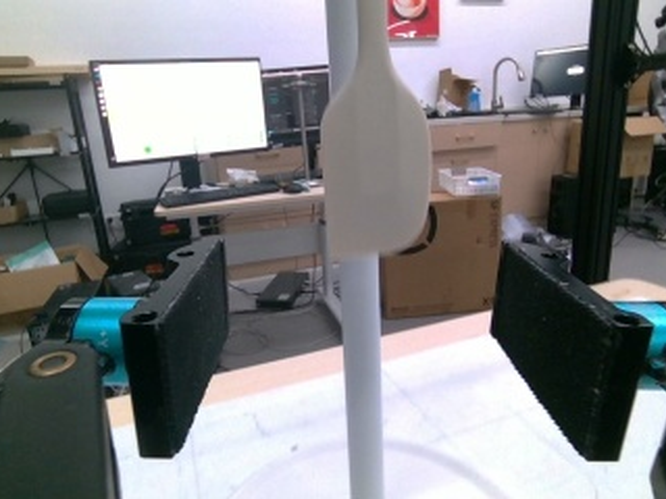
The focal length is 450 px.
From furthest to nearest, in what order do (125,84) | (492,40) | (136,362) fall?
(492,40), (125,84), (136,362)

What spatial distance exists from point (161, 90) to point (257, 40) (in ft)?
4.758

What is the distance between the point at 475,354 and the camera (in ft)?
1.628

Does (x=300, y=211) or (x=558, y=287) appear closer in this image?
(x=558, y=287)

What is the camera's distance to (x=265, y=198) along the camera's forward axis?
1.620 metres

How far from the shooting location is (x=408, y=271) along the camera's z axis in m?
2.003

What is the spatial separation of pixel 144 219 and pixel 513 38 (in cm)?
294.8

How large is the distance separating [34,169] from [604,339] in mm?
3368

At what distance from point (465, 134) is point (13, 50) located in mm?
2755

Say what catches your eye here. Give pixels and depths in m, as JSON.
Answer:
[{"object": "white pole", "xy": [361, 364], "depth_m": 0.223}]

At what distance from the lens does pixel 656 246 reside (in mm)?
2786

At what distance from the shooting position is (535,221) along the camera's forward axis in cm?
333.0

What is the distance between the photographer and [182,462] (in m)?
0.360

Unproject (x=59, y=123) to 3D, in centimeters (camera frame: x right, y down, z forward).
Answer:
(-169.1, -77.8, 272.2)

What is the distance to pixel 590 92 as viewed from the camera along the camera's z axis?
127.2 centimetres

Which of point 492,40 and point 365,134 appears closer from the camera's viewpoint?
point 365,134

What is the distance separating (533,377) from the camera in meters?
0.091

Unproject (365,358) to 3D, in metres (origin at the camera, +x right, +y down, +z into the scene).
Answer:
(0.016, 0.054, 0.222)
